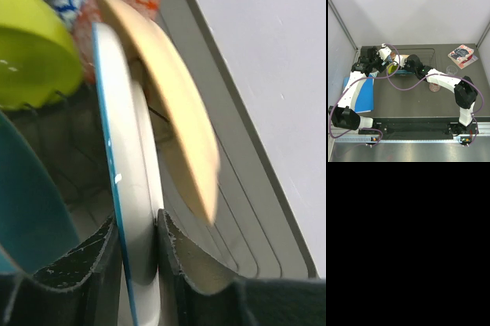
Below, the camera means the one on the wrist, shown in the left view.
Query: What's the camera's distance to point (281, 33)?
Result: 42 centimeters
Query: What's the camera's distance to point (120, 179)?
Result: 12 centimeters
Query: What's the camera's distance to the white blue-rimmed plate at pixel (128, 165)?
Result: 12 centimeters
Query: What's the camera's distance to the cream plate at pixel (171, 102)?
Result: 16 centimeters
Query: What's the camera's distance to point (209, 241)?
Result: 41 centimeters
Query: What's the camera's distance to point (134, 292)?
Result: 12 centimeters
